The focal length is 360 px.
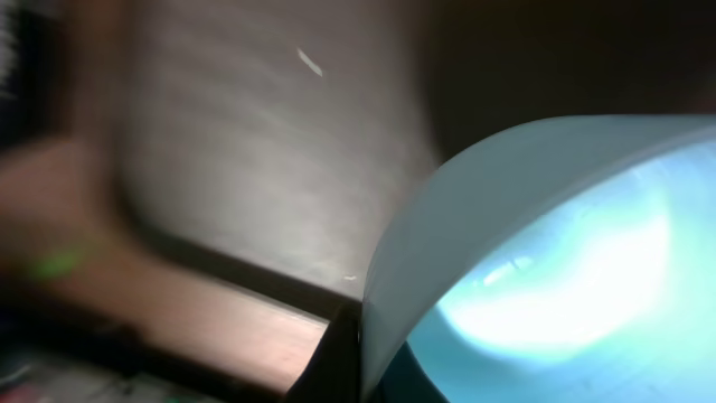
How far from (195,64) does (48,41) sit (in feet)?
0.244

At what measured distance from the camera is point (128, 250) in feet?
0.712

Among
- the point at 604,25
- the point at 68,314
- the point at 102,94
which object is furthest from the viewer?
the point at 68,314

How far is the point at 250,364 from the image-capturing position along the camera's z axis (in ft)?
0.789

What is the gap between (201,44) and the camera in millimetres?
170

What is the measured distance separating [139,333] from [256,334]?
0.082 meters

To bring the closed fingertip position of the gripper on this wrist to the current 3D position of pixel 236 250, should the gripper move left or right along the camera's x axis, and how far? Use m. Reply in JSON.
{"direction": "left", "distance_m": 0.068}

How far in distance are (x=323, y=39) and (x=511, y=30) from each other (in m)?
0.083

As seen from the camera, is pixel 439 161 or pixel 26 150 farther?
pixel 26 150

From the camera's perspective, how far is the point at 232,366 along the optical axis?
0.243 meters

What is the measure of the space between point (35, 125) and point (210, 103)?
10.2 centimetres

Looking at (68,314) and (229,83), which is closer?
(229,83)

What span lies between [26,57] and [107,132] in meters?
0.050

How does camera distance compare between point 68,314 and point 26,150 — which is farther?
point 68,314

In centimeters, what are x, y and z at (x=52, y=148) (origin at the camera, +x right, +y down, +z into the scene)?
(-16.6, -2.8, 19.7)

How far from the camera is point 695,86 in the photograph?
15.7cm

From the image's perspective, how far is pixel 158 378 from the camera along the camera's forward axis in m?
0.238

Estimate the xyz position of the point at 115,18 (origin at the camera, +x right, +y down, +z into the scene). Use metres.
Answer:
(-0.112, -0.085, 0.169)

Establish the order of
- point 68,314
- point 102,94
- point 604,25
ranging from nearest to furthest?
point 604,25, point 102,94, point 68,314

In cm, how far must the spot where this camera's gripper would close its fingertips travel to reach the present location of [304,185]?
10.8

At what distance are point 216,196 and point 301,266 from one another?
6.1 cm

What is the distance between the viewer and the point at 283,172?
0.622 feet

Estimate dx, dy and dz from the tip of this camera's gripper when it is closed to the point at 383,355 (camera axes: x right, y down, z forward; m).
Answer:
(0.005, -0.007, -0.029)

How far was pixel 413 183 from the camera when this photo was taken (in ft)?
0.605

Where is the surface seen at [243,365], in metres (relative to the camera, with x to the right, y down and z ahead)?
(-0.075, 0.111, 0.242)

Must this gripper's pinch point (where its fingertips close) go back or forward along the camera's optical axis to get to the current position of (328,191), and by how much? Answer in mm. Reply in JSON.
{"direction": "forward", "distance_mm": 96}

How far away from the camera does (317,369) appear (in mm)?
64
